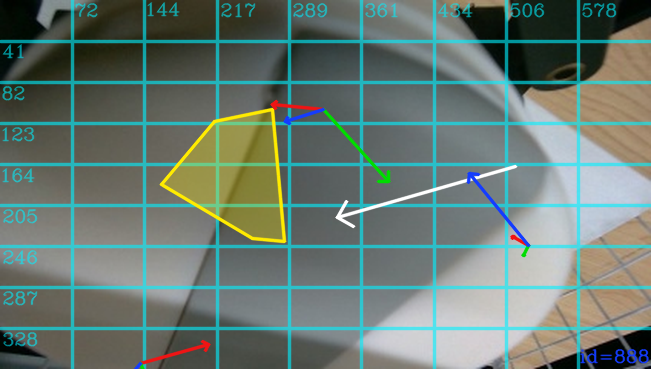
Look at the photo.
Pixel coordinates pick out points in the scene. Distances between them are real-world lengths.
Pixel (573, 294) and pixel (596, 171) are 181 millimeters apart.
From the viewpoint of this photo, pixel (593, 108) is 175 millimeters away.
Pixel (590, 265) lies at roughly 277 millimeters from the camera.
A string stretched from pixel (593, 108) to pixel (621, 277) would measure 203 millimeters.
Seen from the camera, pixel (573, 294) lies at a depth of 309 millimeters.
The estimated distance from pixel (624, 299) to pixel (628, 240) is 105 millimeters.
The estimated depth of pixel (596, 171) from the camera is 188 millimeters.
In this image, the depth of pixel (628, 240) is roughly 255 millimeters.
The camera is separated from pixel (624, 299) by 317 millimeters.
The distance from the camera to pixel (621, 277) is 290 millimeters.
